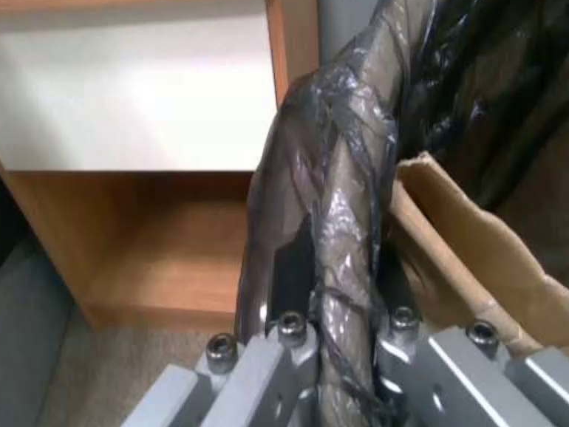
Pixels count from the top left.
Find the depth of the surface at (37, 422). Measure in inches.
Maybe 22.3 inches.
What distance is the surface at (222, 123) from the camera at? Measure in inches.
Around 14.9 inches.
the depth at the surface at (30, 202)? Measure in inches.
Roughly 20.3 inches from the viewpoint.
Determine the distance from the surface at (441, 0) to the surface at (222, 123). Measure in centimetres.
Roughly 25.5 centimetres in a straight line.
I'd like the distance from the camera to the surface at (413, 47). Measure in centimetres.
Somewhere near 15.3 centimetres.
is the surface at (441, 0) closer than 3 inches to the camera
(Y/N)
N
